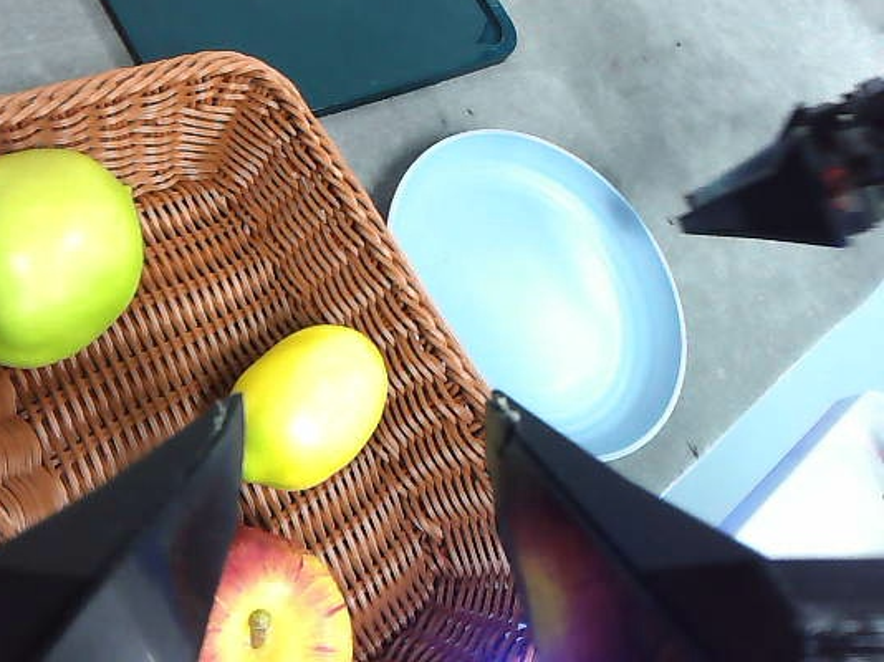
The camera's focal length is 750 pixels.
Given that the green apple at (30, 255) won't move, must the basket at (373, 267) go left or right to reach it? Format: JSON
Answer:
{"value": "left"}
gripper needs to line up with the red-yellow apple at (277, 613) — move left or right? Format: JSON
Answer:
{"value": "left"}
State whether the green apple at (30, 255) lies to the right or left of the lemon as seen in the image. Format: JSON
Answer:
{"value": "left"}
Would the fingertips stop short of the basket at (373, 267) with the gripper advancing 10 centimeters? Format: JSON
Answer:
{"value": true}
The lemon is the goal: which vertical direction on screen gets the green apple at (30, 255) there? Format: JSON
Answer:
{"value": "down"}
